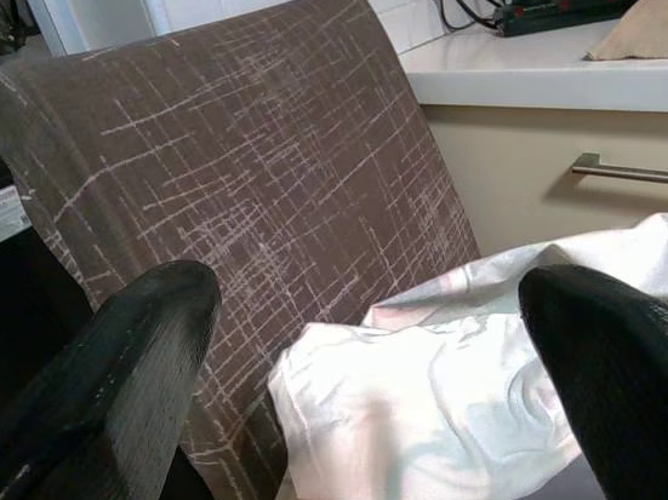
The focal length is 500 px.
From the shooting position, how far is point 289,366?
322 mm

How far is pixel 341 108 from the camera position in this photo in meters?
0.435

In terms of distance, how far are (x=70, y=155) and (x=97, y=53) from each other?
0.081m

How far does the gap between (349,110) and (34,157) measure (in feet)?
0.843

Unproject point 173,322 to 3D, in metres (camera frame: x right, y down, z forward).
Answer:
(-0.025, 0.012, 0.078)

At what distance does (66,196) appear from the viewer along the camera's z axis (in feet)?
0.942

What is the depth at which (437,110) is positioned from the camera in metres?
0.525

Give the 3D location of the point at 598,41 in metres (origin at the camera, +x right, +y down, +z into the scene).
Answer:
(0.270, -0.213, 0.490)

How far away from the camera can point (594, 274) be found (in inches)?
3.41

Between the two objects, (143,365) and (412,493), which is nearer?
(143,365)

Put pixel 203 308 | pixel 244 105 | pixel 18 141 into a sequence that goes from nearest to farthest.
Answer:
pixel 203 308
pixel 18 141
pixel 244 105

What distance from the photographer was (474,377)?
0.332m

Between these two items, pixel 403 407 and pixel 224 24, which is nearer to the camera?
pixel 403 407

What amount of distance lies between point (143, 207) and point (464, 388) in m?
0.240

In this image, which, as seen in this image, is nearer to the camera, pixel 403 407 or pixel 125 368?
pixel 125 368

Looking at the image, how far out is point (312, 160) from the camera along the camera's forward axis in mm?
411

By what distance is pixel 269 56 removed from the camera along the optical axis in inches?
15.70

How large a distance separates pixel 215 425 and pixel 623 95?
0.409m

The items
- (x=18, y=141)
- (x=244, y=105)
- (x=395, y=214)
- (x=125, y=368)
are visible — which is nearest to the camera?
(x=125, y=368)

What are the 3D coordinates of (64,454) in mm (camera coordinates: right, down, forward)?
(-30, 23, 55)

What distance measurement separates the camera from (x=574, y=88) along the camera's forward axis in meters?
0.421

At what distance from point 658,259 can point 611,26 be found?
13.80 inches

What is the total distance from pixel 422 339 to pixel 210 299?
0.271 metres
